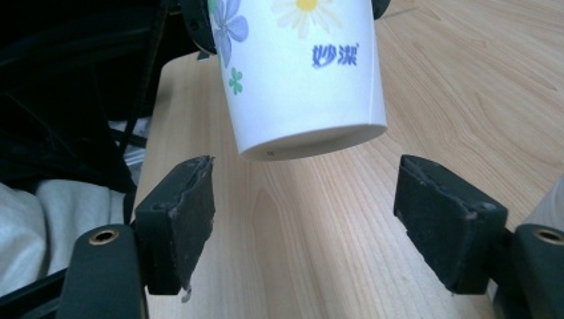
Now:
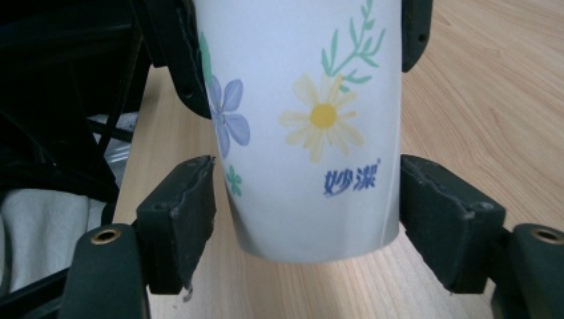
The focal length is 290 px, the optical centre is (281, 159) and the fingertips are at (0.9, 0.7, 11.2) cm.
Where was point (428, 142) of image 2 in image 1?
[418, 125]
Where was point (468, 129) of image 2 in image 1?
[455, 112]
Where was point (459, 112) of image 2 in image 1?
[447, 97]
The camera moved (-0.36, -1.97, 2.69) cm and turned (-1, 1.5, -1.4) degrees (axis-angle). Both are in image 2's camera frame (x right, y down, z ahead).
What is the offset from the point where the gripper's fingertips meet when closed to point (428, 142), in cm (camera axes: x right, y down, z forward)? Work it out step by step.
In image 1: (418, 125)
Lens distortion: small
With the camera's turn undone = (418, 125) rotated by (1, -1.5, 1.4) degrees = (410, 124)
Disparity in x = 410 - 428 = -18 px
Pixels from centre = 410 - 281 = 129 px
Depth = (focal length × move right - pixels from centre × move ahead) / disparity = (290 × (-0.36) - 129 × 2.69) / (-18) = (-104.4 - 347.01) / (-18) = -451.41 / (-18) = 25.1 cm
Right of the camera ≈ 12.9 cm
Down from the camera ≈ -1.4 cm
From the fingertips = (right, down, depth) - fingertips = (12.9, -1.4, 25.1) - (0.9, 0.7, 11.2) = (12.0, -2.1, 13.9) cm
Between the fingers? no
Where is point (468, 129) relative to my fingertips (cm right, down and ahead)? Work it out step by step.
In image 1: (455, 112)
Lens distortion: small
With the camera's turn undone = (455, 112) rotated by (1, -1.5, 1.4) degrees = (446, 112)
Disparity in x = 446 - 468 = -22 px
Pixels from centre = 446 - 281 = 165 px
Depth = (focal length × move right - pixels from centre × move ahead) / disparity = (290 × (-0.36) - 165 × 2.69) / (-22) = (-104.4 - 443.85) / (-22) = -548.25 / (-22) = 24.9 cm
Right of the camera = (x - centre x) × depth / focal length = (468 - 281) × 24.9 / 290 = 16.1 cm
Down from the camera = (y - centre y) × depth / focal length = (129 - 159) × 24.9 / 290 = -2.6 cm
From the fingertips = (right, down, depth) - fingertips = (16.1, -2.6, 24.9) - (0.9, 0.7, 11.2) = (15.2, -3.3, 13.7) cm
Between the fingers? no
